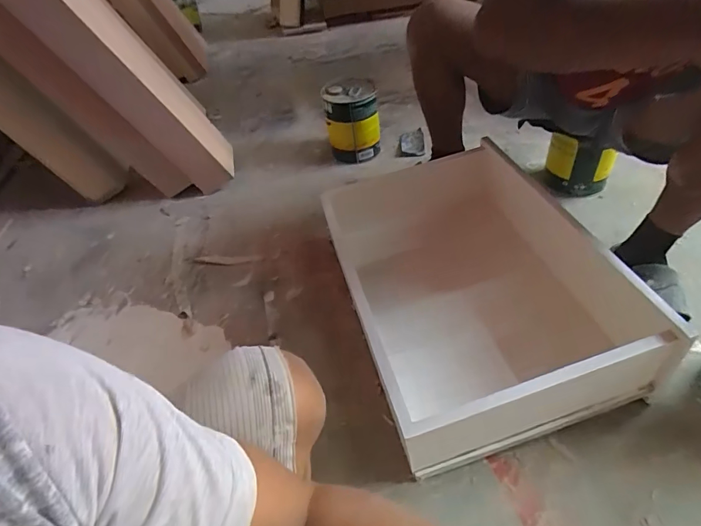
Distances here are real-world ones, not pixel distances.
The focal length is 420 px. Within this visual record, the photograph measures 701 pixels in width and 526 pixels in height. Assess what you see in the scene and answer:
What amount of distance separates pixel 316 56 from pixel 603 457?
6.724 ft

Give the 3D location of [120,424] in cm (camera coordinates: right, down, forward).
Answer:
(-11.6, 8.1, 22.3)

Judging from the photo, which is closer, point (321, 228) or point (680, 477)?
point (680, 477)

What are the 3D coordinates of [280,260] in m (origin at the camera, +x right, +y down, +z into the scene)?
(-0.167, -0.006, 1.026)

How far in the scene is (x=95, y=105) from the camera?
3.389 feet

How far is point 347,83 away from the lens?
1.308 meters

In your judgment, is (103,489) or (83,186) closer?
(103,489)

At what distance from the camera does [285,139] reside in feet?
4.712

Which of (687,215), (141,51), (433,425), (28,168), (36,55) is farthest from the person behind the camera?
(28,168)

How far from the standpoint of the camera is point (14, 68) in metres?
0.965

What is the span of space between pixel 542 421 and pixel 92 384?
0.616 meters

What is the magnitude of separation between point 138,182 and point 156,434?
1.133m

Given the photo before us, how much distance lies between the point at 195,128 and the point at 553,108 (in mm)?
892

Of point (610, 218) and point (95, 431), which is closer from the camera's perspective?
point (95, 431)

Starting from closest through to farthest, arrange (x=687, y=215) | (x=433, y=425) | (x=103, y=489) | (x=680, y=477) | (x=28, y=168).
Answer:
(x=103, y=489), (x=433, y=425), (x=680, y=477), (x=687, y=215), (x=28, y=168)

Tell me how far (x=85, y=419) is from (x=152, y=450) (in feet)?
0.137

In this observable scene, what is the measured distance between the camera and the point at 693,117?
65.2cm

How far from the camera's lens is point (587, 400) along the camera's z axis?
633 millimetres

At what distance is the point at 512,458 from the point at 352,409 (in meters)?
0.265

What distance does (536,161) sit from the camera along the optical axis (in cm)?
118.8

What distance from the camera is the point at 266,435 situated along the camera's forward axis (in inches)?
13.68

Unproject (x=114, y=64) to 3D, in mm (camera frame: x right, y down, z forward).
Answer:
(-539, -456, 976)

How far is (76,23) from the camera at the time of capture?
0.897 m
